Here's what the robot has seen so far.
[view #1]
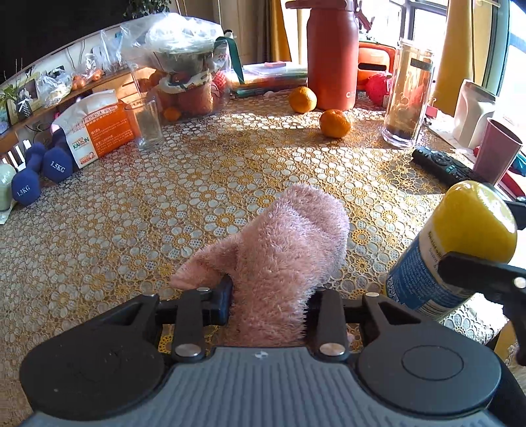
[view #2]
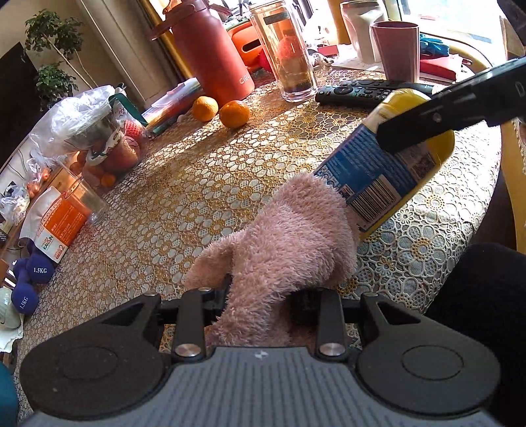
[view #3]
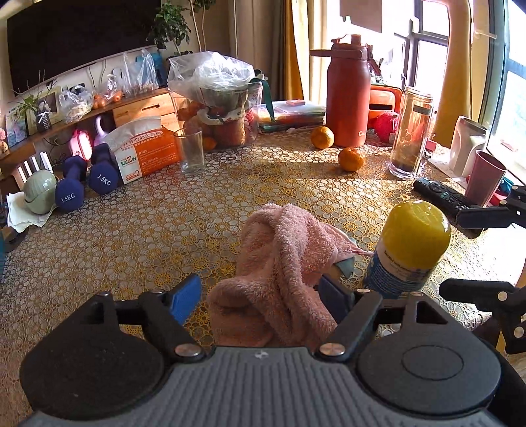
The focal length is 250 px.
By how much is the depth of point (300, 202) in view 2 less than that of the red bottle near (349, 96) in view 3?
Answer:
33.6 centimeters
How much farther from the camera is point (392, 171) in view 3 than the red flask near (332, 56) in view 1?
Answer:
7.2 centimeters
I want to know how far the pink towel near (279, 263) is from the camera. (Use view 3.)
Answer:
18.7 centimeters
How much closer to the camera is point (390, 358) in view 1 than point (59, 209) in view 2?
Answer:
30.1 centimeters
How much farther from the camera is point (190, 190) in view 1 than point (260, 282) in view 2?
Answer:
18.3 centimeters
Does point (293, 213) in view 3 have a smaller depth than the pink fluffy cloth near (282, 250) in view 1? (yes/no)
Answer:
no
